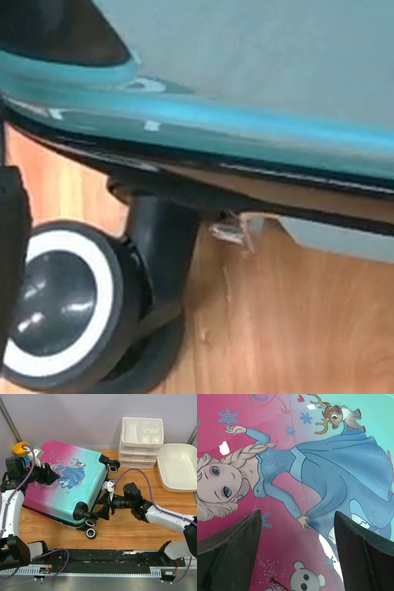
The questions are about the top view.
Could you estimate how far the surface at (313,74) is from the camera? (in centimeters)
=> 12.6 cm
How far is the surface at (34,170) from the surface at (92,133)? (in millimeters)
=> 178 mm
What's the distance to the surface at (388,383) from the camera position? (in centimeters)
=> 28.2 cm
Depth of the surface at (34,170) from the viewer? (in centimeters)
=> 34.5 cm
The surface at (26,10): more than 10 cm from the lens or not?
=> Yep
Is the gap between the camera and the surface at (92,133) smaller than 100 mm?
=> Nope
